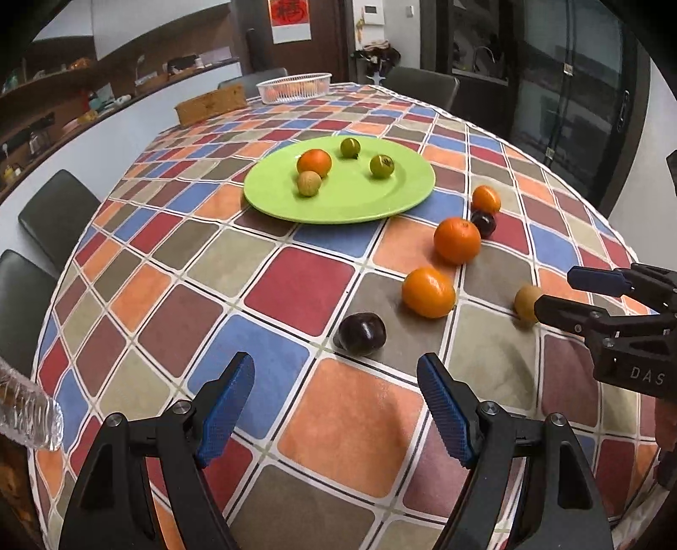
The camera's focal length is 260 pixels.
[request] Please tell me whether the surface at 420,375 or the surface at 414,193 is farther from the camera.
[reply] The surface at 414,193
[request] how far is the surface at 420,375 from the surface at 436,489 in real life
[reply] 2.9 inches
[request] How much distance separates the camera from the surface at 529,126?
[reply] 35.9 inches
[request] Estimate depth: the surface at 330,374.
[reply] 6.1 inches
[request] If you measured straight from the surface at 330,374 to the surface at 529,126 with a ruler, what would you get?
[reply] 63.0 inches
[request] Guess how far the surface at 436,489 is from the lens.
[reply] 4.1 inches
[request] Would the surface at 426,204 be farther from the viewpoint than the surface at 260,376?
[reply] Yes
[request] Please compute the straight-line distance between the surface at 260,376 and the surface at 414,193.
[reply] 8.6 inches
